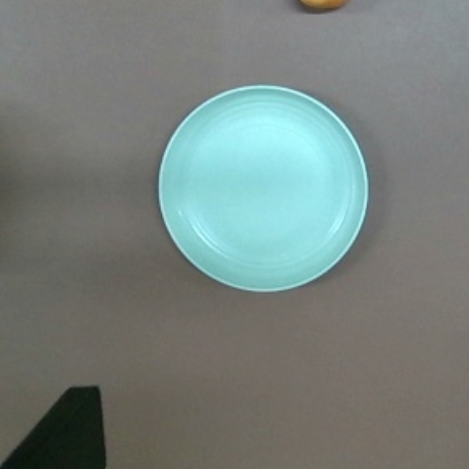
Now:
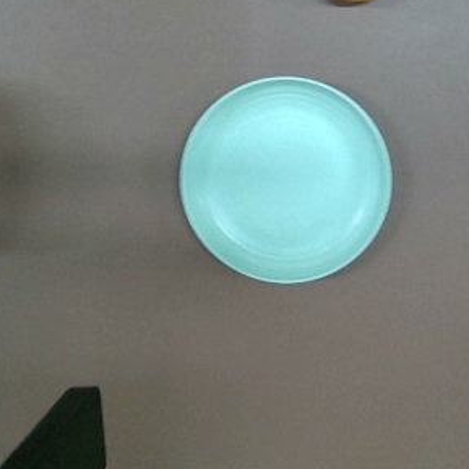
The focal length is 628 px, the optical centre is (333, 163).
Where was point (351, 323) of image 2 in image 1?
[335, 329]
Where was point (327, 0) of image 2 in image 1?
[297, 8]
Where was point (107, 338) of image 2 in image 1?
[93, 352]
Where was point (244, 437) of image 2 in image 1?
[233, 446]
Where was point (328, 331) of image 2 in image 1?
[313, 338]
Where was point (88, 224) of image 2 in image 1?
[69, 239]
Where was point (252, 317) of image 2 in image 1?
[236, 326]
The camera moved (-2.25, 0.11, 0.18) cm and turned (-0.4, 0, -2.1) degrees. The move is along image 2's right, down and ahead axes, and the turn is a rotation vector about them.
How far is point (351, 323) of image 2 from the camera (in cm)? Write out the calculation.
In image 1: (335, 329)
Lens distortion: small
With the camera's turn undone = (335, 329) rotated by (0.4, 0, 2.1) degrees = (329, 324)
Shift in x = 329 − 351 = -22 px
Pixels from centre = 329 − 333 = -4 px
Depth = (focal length × move right − pixels from centre × move ahead) ÷ shift = (628 × (-2.25) − (-4) × 0.18) ÷ (-22) = (-1413 − (-0.72)) ÷ (-22) = -1412.28 ÷ (-22) = 64.2 cm
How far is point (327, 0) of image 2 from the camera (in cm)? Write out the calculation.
In image 1: (297, 8)
Lens distortion: small
With the camera's turn undone = (297, 8) rotated by (0.4, 0, 2.1) degrees = (303, 2)
Shift in x = 303 − 327 = -24 px
Pixels from centre = 303 − 333 = -30 px
Depth = (focal length × move right − pixels from centre × move ahead) ÷ shift = (628 × (-2.25) − (-30) × 0.18) ÷ (-24) = (-1413 − (-5.4)) ÷ (-24) = -1407.6 ÷ (-24) = 58.6 cm
